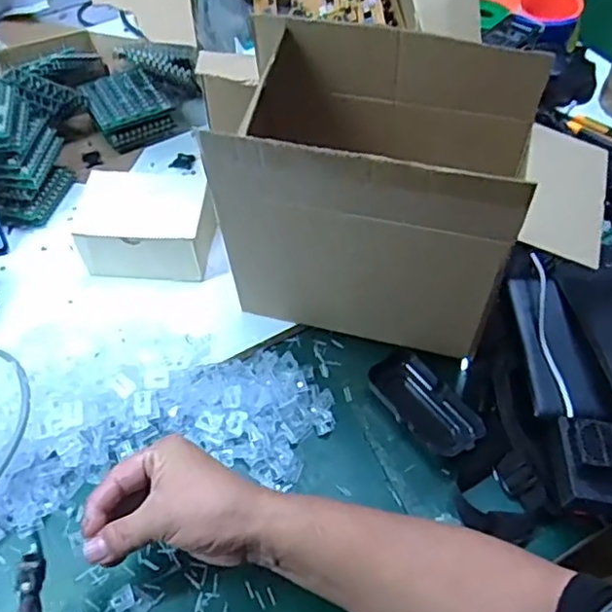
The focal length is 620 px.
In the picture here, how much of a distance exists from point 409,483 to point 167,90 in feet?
1.81

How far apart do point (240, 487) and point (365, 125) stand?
313 millimetres

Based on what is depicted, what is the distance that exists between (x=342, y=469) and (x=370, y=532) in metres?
0.12

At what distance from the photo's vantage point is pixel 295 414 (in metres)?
0.55

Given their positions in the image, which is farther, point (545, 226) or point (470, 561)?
point (545, 226)

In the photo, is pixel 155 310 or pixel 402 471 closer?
pixel 402 471

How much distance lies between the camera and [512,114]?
494 millimetres

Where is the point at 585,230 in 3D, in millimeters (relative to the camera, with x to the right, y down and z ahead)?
(196, -52, 450)

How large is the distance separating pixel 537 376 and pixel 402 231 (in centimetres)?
21.1

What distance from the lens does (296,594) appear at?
467 millimetres

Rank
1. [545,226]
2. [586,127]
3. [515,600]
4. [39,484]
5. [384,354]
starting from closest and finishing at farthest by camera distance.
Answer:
[515,600]
[545,226]
[39,484]
[384,354]
[586,127]

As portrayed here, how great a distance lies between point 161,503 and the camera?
16.09 inches

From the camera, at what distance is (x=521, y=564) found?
0.41 metres

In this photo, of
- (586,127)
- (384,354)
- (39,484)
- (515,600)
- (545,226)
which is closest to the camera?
(515,600)

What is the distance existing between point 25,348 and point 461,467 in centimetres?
39.8

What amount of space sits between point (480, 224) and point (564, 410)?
210 millimetres

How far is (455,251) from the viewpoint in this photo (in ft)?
1.49

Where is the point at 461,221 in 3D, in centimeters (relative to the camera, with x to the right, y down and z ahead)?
(10.4, -5.5, 42.6)

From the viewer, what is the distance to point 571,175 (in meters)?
0.47

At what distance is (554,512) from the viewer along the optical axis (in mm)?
493

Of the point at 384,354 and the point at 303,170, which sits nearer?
the point at 303,170

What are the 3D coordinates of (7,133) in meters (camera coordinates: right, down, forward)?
(-0.290, -0.166, 0.614)

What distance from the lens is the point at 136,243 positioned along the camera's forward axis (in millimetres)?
592
